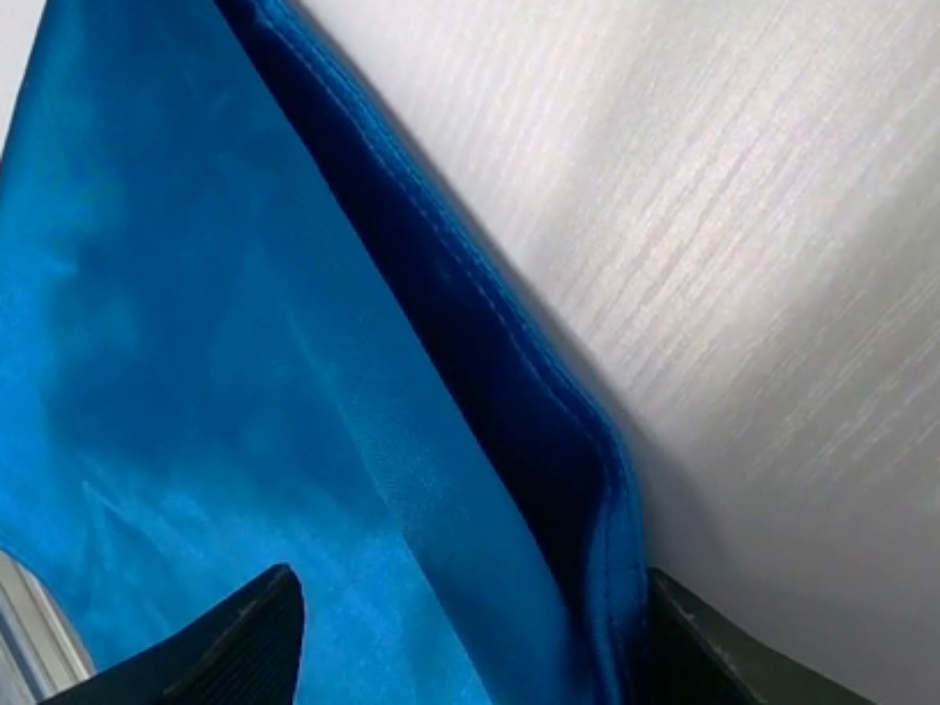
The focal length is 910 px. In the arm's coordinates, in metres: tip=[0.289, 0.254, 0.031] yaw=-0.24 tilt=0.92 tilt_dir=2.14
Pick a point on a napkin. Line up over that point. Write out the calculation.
Napkin: pixel (203, 385)
Where the gripper would land: (490, 573)
Gap right in the picture ≈ -0.108 m
Gap up in the picture ≈ 0.016 m
Picture right, in the arm's axes = (cos(yaw), sin(yaw)) = (cos(-0.24), sin(-0.24)) = (0.971, -0.238)
Picture up, in the arm's axes = (-sin(yaw), cos(yaw)) = (0.238, 0.971)
Move = gap right · picture right + gap up · picture up = -0.108 · (0.971, -0.238) + 0.016 · (0.238, 0.971) = (-0.101, 0.041) m
New position = tip + move = (0.289, 0.254) + (-0.101, 0.041) = (0.188, 0.295) m
Distance to move = √((-0.101)² + 0.041²) = 0.109 m
Lined up before moving (within 0.02 m)? 0.109 ≥ 0.02, so no
